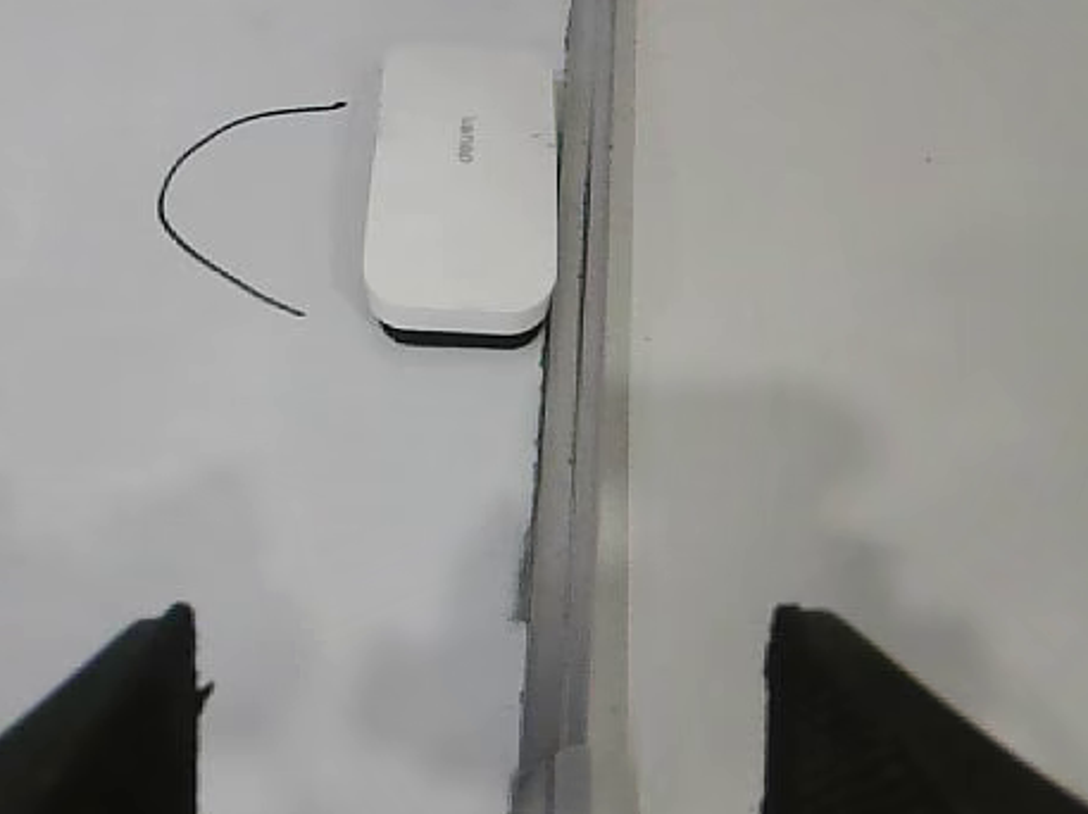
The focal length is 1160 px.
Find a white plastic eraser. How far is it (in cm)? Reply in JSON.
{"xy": [463, 255], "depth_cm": 37.5}
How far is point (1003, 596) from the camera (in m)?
0.347
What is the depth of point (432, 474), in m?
0.356
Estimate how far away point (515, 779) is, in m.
0.301
